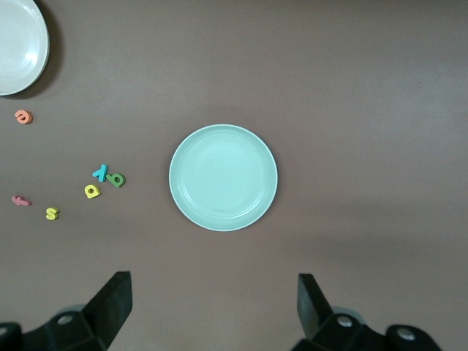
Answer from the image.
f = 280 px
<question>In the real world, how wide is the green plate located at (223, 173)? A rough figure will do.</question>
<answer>About 20 centimeters.</answer>
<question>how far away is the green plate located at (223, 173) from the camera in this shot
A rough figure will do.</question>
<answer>54 centimeters, roughly.</answer>
